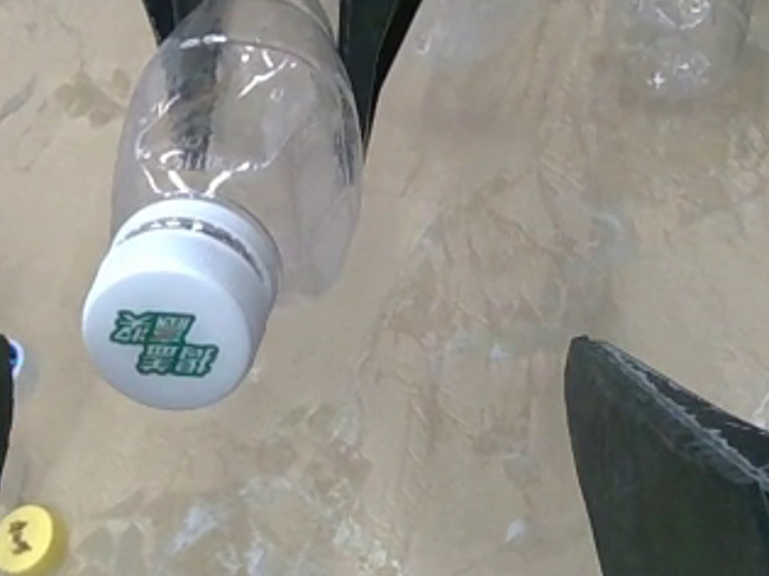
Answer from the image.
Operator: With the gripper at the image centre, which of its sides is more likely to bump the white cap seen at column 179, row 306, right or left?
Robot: left
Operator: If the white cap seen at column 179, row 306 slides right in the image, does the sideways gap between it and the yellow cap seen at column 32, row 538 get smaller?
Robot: no
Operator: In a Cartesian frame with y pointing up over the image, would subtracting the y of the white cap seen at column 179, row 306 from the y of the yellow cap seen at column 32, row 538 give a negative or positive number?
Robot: negative
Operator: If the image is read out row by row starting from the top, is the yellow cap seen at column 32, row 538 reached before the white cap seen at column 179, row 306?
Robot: no
